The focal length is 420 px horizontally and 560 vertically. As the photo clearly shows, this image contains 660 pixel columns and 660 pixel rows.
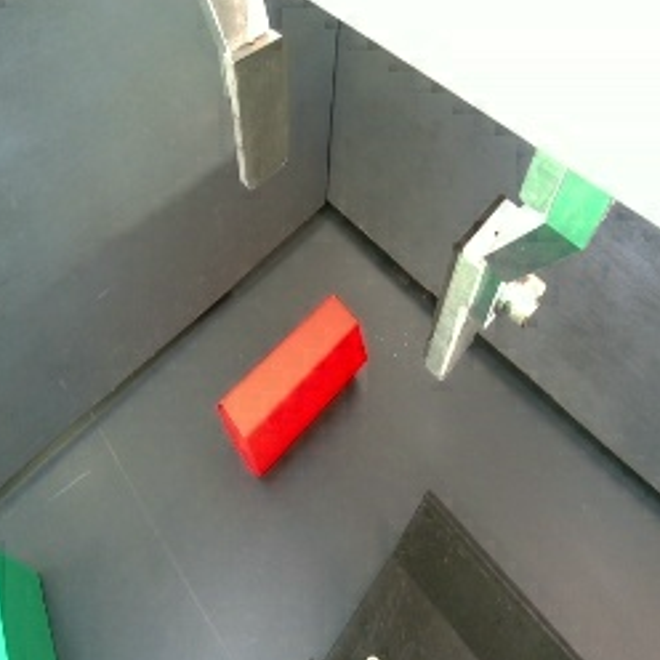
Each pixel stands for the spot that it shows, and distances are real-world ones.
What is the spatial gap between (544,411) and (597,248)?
3.80 inches

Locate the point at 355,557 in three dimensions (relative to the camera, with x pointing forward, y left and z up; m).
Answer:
(0.270, -0.016, -0.111)

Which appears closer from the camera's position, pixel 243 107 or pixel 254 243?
pixel 243 107

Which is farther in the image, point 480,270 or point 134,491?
point 134,491

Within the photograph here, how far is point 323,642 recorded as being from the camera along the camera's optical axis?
247 millimetres

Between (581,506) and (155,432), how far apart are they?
30.5cm

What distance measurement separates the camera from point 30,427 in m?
0.283

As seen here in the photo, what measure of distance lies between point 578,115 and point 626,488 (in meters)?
0.305

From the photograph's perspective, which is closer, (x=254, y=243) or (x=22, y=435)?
(x=22, y=435)

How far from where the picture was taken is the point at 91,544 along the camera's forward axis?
0.881 ft

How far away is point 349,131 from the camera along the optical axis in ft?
1.302

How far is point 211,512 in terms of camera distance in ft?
0.920

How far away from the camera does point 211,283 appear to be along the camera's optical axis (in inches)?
13.73

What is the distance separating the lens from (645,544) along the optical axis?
278mm

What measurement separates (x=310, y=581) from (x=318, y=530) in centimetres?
2.4

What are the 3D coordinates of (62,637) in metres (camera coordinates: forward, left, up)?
(0.244, 0.162, -0.140)

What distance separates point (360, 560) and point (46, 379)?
0.238 m

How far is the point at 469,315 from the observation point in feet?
0.371

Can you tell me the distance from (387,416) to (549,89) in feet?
0.855

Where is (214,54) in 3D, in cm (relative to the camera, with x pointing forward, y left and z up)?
(33.9, 9.6, 17.1)

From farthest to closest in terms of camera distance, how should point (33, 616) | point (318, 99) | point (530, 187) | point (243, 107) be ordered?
point (318, 99) > point (33, 616) > point (243, 107) > point (530, 187)

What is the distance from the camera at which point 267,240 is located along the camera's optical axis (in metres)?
0.374

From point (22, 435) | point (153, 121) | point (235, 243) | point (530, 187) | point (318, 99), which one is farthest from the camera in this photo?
point (318, 99)
